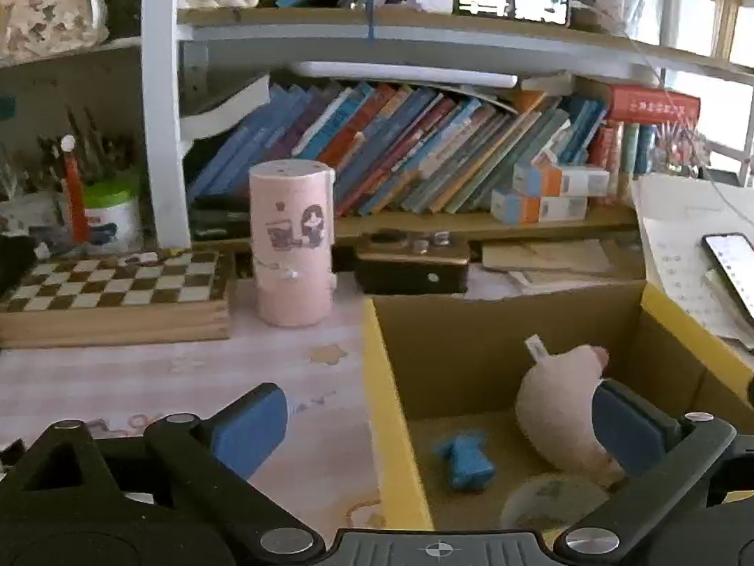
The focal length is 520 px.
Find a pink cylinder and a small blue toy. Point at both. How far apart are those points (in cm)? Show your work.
Pink cylinder: at (291, 244), depth: about 49.2 cm
Small blue toy: at (465, 462), depth: about 33.9 cm
Difference in the image plane: about 22.3 cm
Depth difference = 49.2 - 33.9 = 15.3 cm
Distance = sqrt(difference in the image plane^2 + depth difference^2) = sqrt(22.3^2 + 15.3^2) = 27.0 cm
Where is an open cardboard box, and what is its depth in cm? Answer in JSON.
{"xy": [390, 409], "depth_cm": 26.7}
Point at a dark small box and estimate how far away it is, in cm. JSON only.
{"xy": [411, 265], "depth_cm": 58.4}
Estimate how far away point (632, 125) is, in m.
0.824
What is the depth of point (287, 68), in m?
0.637
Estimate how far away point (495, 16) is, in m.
0.626
